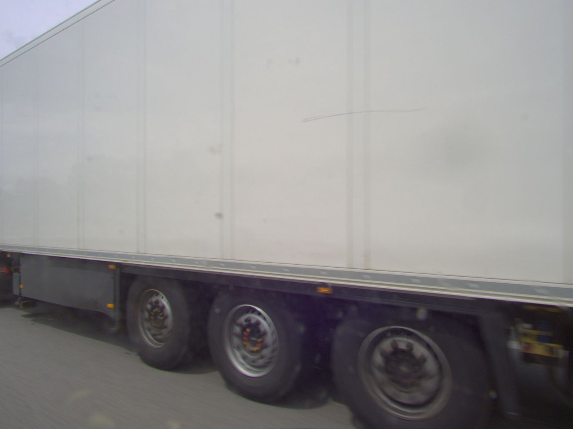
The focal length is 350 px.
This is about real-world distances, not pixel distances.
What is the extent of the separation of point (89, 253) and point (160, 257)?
141cm

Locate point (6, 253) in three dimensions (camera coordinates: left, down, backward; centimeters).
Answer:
(484, 64, -629)

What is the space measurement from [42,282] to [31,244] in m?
1.52

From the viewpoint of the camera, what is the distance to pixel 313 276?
254 centimetres

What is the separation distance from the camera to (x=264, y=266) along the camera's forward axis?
9.37 feet

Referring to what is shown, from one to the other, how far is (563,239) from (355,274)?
115cm

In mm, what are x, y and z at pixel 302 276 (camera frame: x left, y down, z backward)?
(-126, 437, -2598)

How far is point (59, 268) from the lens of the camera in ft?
16.4

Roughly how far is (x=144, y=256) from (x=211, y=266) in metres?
1.00

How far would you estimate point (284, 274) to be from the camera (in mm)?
2712

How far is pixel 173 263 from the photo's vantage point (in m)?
3.40

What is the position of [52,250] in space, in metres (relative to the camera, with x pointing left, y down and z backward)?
(3.18, 0.48, -4.91)

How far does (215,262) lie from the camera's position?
3.12m

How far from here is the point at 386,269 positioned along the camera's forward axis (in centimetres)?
223

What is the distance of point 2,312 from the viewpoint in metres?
6.16

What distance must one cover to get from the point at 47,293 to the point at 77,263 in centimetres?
132

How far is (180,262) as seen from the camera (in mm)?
3360
